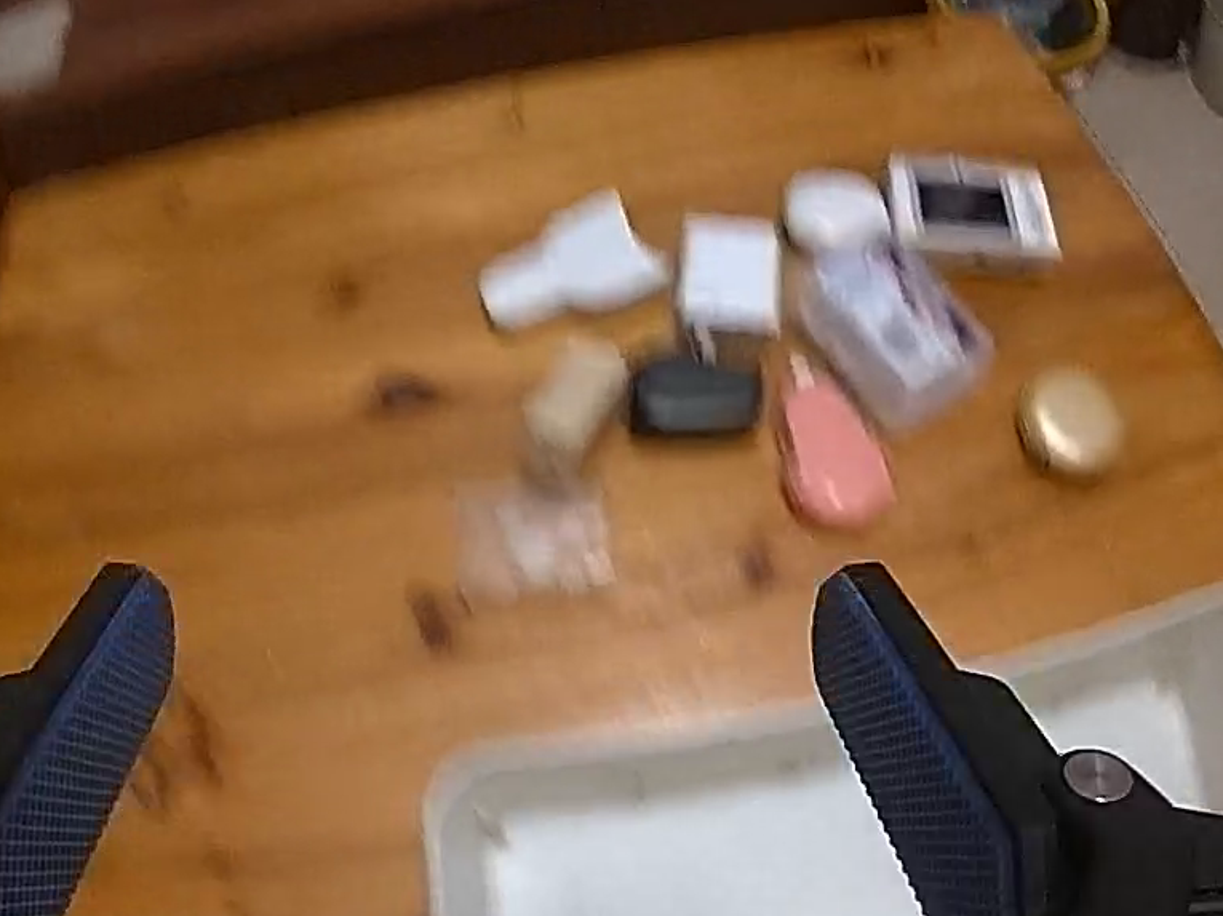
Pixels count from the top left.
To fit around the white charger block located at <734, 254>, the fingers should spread 1.8 in.
